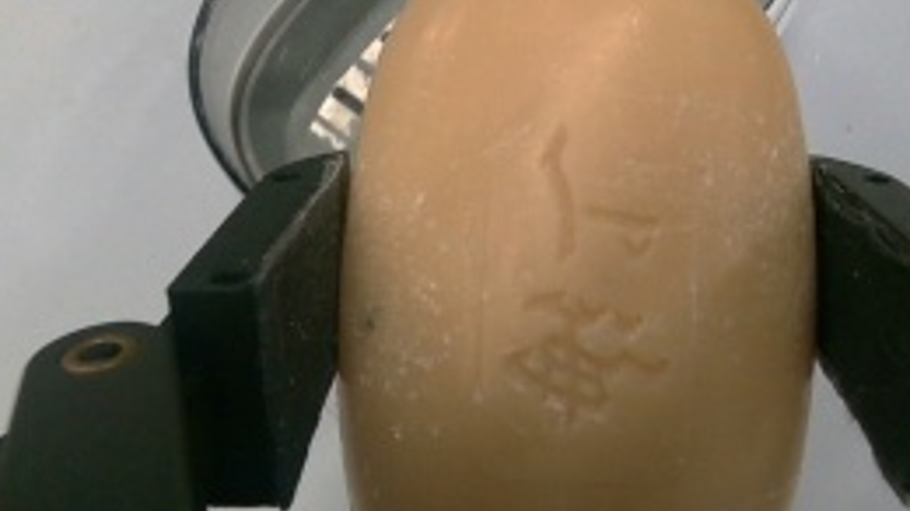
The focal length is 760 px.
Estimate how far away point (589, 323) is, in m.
0.083
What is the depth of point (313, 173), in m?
0.097
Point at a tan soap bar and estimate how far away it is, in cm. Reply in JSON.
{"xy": [579, 288], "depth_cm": 8.3}
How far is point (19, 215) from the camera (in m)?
0.190
